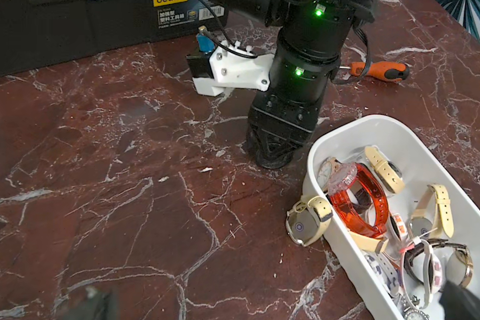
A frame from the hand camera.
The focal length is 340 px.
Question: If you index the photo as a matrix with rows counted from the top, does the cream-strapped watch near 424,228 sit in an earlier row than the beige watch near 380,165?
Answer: no

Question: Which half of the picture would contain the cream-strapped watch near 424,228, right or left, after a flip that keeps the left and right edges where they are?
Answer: right

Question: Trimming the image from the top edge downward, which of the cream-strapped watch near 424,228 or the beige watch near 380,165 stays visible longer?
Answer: the cream-strapped watch

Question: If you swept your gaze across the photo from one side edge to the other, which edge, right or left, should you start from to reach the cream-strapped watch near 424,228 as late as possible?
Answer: left

